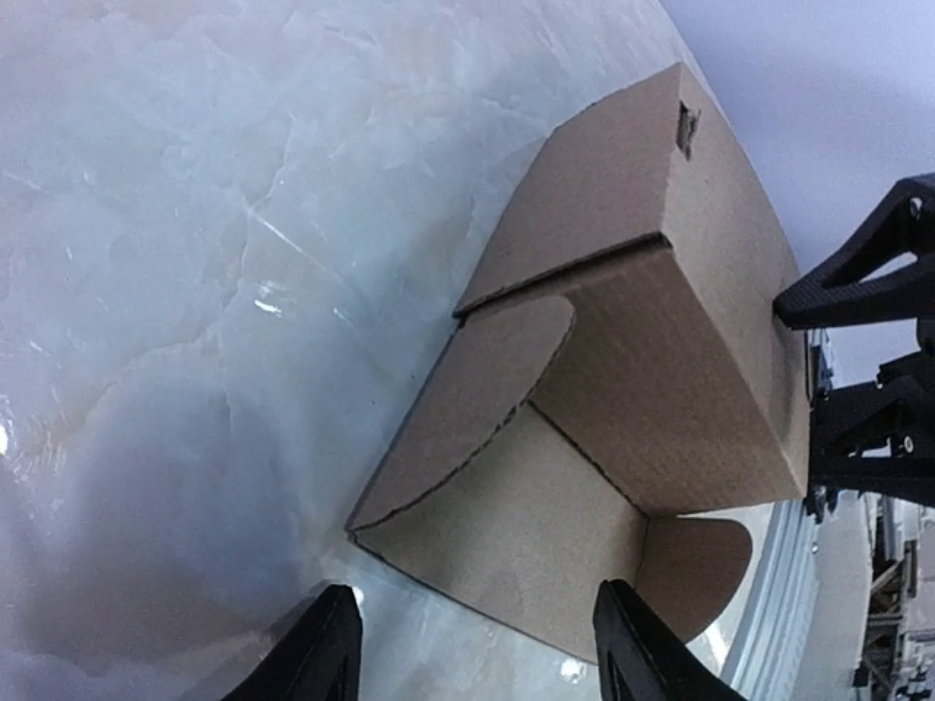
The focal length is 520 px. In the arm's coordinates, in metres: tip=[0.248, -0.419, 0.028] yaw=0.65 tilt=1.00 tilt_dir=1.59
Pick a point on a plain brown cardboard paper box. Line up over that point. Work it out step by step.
Plain brown cardboard paper box: pixel (618, 365)
Going straight down, the gripper lands at: (413, 593)
Offset right in the picture ~ 0.034 m
Offset up in the picture ~ 0.052 m
Picture right, in the arm's axes = (cos(yaw), sin(yaw)) = (cos(0.65), sin(0.65)) = (0.796, 0.605)
Picture up, in the arm's axes = (-sin(yaw), cos(yaw)) = (-0.605, 0.796)
Move = offset right * picture right + offset up * picture up = 0.034 * (0.796, 0.605) + 0.052 * (-0.605, 0.796) = (-0.004, 0.062) m
New position = tip + move = (0.248, -0.419) + (-0.004, 0.062) = (0.244, -0.357) m
Length of the move = sqrt((-0.004)**2 + 0.062**2) = 0.062 m
Lined up already (within 0.02 m)? 0.062 >= 0.02, so no
